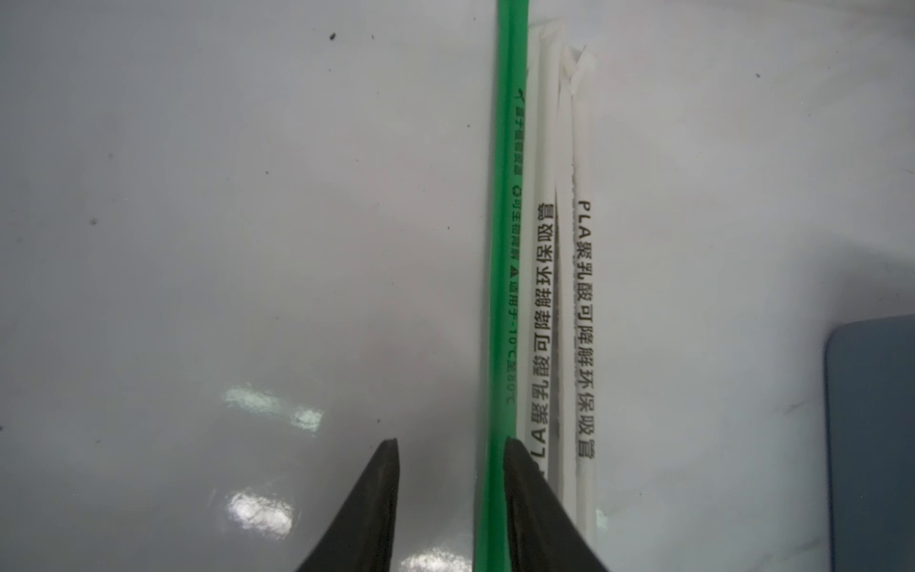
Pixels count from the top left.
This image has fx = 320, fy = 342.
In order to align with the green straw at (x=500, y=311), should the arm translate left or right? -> Right, as far as I can tell.
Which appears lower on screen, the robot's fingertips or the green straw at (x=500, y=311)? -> The robot's fingertips are lower in the picture.
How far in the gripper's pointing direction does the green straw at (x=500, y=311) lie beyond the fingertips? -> Roughly 37 mm.
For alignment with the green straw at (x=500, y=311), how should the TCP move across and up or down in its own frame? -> It's 17 mm right and 26 mm up.
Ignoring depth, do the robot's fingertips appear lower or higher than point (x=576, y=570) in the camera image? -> In the camera image, the robot's fingertips appear higher than point (x=576, y=570).
